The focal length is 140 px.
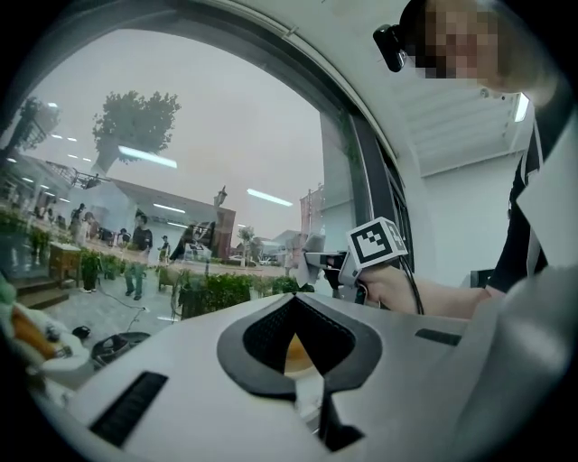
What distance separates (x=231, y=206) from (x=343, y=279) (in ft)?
1.312

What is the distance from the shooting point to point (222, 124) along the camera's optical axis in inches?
16.84

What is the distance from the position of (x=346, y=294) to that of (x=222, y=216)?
15.99 inches

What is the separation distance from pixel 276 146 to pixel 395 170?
4.380 feet

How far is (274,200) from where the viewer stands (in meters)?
0.547

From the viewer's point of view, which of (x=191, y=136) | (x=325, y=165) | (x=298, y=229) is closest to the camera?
(x=191, y=136)

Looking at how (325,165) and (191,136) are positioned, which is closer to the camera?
(191,136)

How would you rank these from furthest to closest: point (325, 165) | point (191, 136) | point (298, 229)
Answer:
point (325, 165) > point (298, 229) > point (191, 136)

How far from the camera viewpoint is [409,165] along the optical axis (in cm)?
126.4

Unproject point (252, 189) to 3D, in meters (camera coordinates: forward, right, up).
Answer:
(0.495, -0.143, 0.146)

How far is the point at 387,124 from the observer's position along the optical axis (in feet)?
3.337

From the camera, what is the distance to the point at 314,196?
69.6 centimetres

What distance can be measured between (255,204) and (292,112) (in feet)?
2.108

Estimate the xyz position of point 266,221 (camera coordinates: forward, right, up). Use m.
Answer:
(0.513, -0.089, 0.026)

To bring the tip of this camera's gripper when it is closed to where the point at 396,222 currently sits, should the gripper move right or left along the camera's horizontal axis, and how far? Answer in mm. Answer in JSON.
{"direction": "right", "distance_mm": 563}

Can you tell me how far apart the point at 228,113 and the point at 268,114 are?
218mm

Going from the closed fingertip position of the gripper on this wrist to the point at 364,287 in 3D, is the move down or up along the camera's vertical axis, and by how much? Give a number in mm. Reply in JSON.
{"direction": "down", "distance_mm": 45}

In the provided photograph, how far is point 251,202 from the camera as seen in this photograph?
0.487m

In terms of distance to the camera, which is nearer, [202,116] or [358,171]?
[202,116]

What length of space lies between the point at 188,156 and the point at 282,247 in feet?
1.546

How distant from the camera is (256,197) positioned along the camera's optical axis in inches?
19.75

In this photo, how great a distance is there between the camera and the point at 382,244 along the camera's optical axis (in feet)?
0.583

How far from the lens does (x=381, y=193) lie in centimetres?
69.9

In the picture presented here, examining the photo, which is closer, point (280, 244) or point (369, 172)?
point (280, 244)

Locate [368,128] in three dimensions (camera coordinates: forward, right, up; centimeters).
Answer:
(82.3, 60.6, 77.1)

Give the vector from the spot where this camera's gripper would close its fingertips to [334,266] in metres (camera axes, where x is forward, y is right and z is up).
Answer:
(0.134, 0.075, -0.019)

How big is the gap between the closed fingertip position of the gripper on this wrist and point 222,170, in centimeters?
47.9
